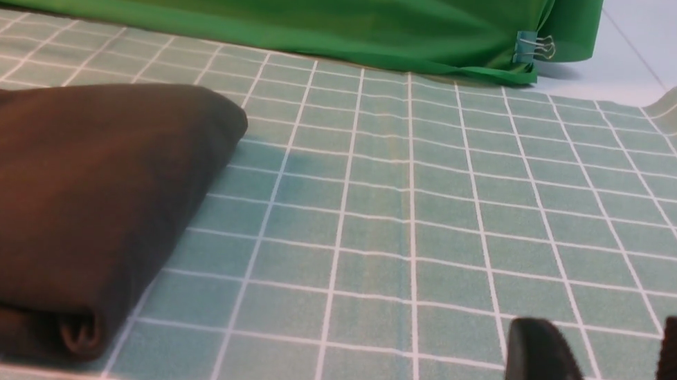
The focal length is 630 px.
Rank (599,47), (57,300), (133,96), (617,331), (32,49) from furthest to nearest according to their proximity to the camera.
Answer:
(599,47) > (32,49) > (133,96) > (617,331) > (57,300)

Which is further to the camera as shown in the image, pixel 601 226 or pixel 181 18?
pixel 181 18

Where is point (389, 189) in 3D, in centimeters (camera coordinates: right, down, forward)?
(3.6, 0.0, 44.6)

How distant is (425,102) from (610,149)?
17.1 centimetres

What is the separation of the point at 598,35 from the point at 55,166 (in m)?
0.716

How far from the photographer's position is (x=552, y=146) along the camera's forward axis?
530mm

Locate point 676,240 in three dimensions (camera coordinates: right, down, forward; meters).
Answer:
(0.238, 0.035, 0.428)

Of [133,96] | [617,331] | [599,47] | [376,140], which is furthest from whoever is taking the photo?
[599,47]

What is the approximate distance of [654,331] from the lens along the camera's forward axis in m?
0.346

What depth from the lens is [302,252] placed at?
14.86 inches

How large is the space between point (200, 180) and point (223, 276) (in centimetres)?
6.6

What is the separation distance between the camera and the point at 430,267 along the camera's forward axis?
14.81 inches

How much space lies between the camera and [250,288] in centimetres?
34.7

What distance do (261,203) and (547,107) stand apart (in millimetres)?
326

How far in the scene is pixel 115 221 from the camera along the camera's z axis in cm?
31.6

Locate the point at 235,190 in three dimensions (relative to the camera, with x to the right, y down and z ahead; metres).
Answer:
(-0.069, 0.000, 0.427)

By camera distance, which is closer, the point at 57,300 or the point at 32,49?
the point at 57,300

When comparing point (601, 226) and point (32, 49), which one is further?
point (32, 49)

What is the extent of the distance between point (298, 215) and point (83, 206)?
13.4cm

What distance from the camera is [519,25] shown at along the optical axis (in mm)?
648

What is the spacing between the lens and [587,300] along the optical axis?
1.200 feet

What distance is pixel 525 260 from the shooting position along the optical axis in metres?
0.391

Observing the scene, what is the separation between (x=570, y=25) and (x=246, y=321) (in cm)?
51.0
